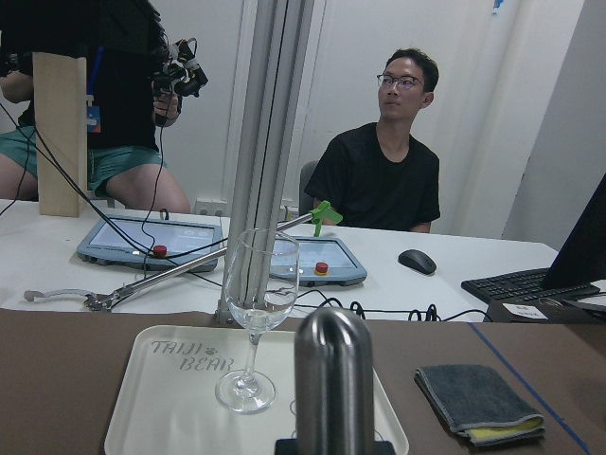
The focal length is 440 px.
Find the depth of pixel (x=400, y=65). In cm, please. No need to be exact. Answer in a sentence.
From the viewpoint of this photo, pixel (x=400, y=65) is 150 centimeters away.
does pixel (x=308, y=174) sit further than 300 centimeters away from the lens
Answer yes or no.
No
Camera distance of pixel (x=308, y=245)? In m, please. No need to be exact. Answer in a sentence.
Pixel (x=308, y=245) is at a depth of 1.19 meters.
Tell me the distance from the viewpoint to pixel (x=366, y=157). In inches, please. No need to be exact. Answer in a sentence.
Pixel (x=366, y=157) is at a depth of 63 inches.
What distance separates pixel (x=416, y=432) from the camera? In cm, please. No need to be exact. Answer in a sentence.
Pixel (x=416, y=432) appears at a camera distance of 51 centimeters.
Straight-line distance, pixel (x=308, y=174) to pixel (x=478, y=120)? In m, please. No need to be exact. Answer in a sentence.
The distance of pixel (x=308, y=174) from pixel (x=478, y=120) is about 1.33 meters.
